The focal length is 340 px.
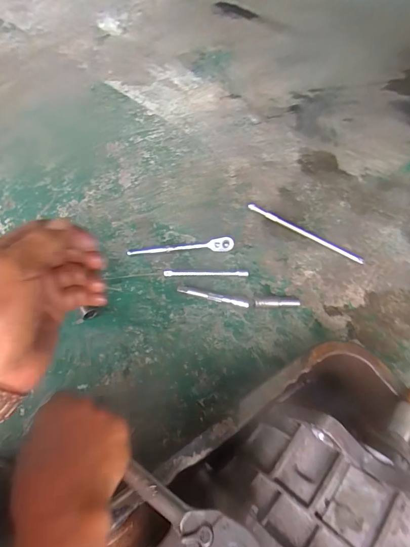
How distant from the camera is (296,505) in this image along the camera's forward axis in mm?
314

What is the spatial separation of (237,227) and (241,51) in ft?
2.104

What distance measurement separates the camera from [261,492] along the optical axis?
0.328m

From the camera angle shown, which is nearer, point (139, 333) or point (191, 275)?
point (139, 333)

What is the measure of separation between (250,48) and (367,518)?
112.8 cm

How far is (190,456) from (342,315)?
0.363 meters

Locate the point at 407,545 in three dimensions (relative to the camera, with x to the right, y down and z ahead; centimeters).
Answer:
(17.0, 22.9, 28.5)

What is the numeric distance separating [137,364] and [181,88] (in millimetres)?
716

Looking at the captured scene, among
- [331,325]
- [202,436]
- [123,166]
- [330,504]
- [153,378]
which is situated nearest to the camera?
[330,504]

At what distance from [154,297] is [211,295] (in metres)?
0.100

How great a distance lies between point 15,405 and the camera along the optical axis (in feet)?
0.661

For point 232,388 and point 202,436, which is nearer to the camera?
point 202,436

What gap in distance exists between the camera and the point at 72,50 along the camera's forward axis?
935 mm

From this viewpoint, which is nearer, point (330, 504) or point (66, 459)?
point (66, 459)

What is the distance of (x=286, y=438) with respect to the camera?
1.166 ft

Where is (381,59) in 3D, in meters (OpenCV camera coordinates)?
(0.533, -0.646, 1.023)

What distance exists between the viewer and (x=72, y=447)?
25.9 cm

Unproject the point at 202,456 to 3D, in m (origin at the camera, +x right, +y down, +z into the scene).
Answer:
(-0.003, 0.203, 0.377)

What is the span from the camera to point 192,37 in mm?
979

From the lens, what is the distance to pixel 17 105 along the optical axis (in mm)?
817

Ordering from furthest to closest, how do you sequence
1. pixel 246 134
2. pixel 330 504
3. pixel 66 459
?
1. pixel 246 134
2. pixel 330 504
3. pixel 66 459

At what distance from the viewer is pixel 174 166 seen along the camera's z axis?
2.458 ft

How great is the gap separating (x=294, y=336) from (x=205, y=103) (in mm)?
642
